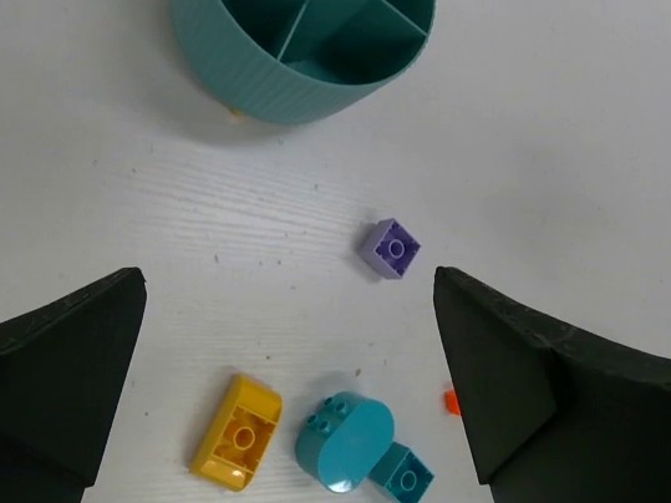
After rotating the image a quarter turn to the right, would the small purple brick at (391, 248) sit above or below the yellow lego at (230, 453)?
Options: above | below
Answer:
below
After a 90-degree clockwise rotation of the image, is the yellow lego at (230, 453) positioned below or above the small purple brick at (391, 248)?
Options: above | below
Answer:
above
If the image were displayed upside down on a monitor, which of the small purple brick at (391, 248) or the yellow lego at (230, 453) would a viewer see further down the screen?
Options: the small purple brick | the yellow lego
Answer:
the small purple brick
